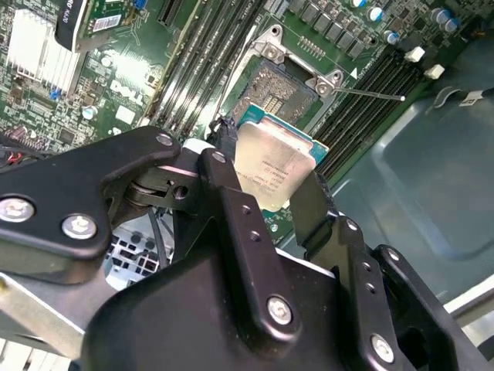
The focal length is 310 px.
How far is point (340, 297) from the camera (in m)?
0.086
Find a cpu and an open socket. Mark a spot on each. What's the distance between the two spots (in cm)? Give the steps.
Cpu: at (276, 166), depth ≈ 15.3 cm
Open socket: at (281, 86), depth ≈ 23.0 cm
Gap across the image ≈ 6.6 cm
Depth gap = 23.0 - 15.3 = 7.7 cm
Straight-line distance = √(gap across the image² + depth gap²) = √(6.6² + 7.7²) = 10.1 cm
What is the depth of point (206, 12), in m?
0.205
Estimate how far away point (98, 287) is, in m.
0.066
